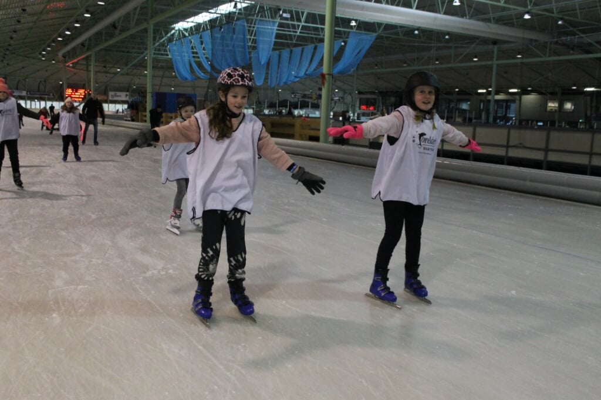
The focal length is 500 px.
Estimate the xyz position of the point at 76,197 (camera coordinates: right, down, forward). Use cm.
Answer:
(-255, -2, 573)

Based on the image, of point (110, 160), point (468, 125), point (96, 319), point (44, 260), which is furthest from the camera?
point (468, 125)

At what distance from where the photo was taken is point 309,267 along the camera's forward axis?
344 cm

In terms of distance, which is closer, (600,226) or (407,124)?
(407,124)

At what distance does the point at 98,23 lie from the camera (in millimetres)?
24969

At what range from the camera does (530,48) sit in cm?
2219

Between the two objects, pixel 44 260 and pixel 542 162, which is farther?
pixel 542 162

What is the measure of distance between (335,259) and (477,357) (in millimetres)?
1553

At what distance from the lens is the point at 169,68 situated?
45.0m

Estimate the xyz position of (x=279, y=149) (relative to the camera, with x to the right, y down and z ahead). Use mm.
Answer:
(-109, -263, 2646)

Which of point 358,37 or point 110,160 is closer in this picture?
point 110,160

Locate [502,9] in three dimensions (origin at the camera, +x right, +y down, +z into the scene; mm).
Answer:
(7361, -6933, 18359)

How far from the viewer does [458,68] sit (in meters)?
29.0

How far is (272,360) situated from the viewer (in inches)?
82.7

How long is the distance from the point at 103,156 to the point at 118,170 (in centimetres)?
260

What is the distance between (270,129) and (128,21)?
14157mm

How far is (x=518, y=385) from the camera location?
1965 mm

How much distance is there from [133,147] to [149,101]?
21.2 metres

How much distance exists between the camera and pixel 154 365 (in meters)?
2.02

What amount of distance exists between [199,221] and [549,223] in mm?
3442

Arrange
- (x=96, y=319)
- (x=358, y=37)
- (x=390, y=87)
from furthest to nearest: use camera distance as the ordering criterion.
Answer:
(x=390, y=87) > (x=358, y=37) > (x=96, y=319)

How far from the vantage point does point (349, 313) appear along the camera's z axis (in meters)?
2.66

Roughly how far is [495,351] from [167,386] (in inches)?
56.0
